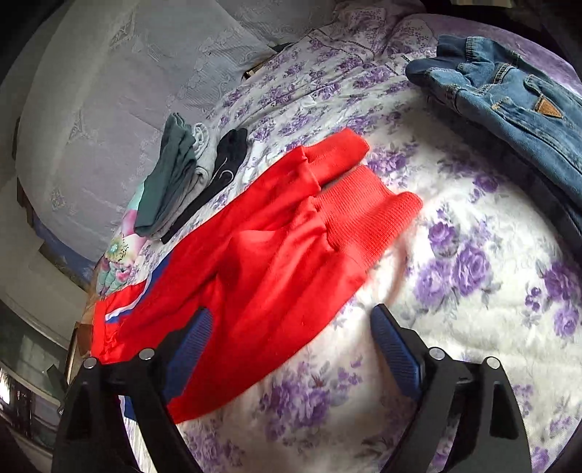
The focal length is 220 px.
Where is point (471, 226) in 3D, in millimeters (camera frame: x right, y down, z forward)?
(91, -11, 86)

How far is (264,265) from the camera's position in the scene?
146 millimetres

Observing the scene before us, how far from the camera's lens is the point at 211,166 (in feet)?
1.215

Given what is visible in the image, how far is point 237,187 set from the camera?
31.7 centimetres

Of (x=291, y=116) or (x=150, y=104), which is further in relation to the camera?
(x=150, y=104)

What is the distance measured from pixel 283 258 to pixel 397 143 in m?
0.134

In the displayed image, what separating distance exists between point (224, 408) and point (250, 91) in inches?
24.35

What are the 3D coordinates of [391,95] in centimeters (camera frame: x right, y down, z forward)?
(12.1, -18.7, 20.7)

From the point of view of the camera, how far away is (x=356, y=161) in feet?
0.563

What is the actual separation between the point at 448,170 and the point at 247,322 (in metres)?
0.160

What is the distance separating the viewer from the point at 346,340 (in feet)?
0.340

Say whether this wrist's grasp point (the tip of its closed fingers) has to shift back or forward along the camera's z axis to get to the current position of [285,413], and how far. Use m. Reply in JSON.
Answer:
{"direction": "back", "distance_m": 0.030}

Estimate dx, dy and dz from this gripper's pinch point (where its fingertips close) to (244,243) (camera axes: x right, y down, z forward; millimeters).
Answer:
(-35, -40, 29)

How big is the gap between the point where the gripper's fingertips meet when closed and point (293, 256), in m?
0.032

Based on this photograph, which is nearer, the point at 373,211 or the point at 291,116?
the point at 373,211

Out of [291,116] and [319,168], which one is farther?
[291,116]

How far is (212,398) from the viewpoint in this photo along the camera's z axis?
129 millimetres

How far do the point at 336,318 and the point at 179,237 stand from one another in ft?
1.219

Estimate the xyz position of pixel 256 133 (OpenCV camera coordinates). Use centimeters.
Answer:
(-7.3, -23.0, 40.6)

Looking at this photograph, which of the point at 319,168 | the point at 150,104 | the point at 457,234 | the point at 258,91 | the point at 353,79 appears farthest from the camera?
the point at 150,104

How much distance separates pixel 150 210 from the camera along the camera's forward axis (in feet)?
1.314

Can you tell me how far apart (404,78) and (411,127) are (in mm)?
147

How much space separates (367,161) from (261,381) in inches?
7.20

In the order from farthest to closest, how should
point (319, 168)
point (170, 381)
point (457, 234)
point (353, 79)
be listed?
point (353, 79) > point (319, 168) > point (457, 234) > point (170, 381)

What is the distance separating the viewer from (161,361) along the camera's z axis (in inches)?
2.64

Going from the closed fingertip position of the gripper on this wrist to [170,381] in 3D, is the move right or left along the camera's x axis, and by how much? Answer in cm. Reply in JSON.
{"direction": "left", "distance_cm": 4.7}

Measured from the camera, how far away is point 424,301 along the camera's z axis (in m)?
0.088
